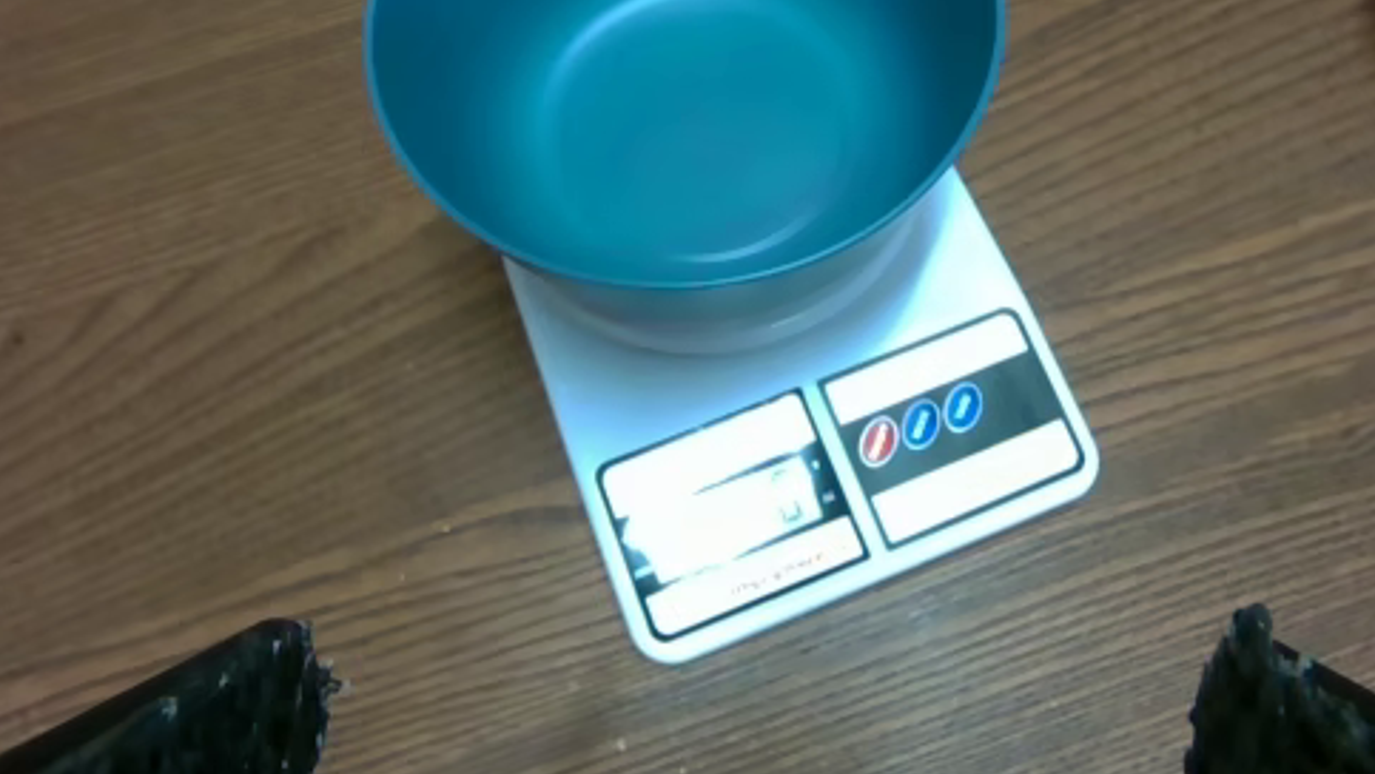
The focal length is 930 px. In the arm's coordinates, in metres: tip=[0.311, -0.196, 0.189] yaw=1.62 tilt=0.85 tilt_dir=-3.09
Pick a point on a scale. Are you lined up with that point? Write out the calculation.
Scale: at (829, 476)
Going straight down, the gripper lands at: (775, 710)
Gap right in the picture: about 0.016 m
Gap up in the picture: about 0.066 m
Picture right, in the arm's axes = (cos(yaw), sin(yaw)) = (cos(1.62), sin(1.62)) = (-0.049, 0.999)
Picture up, in the arm's axes = (-sin(yaw), cos(yaw)) = (-0.999, -0.049)
Move = gap right * picture right + gap up * picture up = 0.016 * (-0.049, 0.999) + 0.066 * (-0.999, -0.049) = (-0.067, 0.013) m
Goal = tip + move = (0.311, -0.196) + (-0.067, 0.013) = (0.244, -0.183) m
Distance to move = sqrt((-0.067)^2 + 0.013^2) = 0.068 m
Lined up (within 0.02 m)? 0.068 >= 0.02, so no
